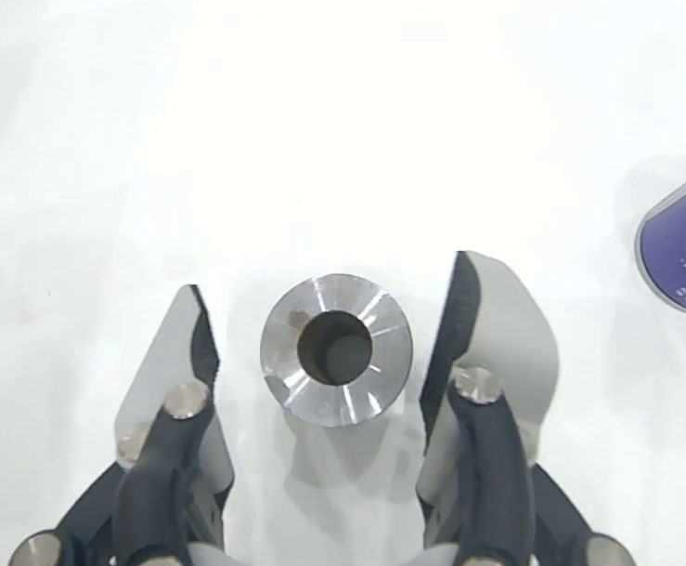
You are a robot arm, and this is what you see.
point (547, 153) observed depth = 17.1 cm
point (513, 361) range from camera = 8.6 cm
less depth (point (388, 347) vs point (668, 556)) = Point (388, 347)
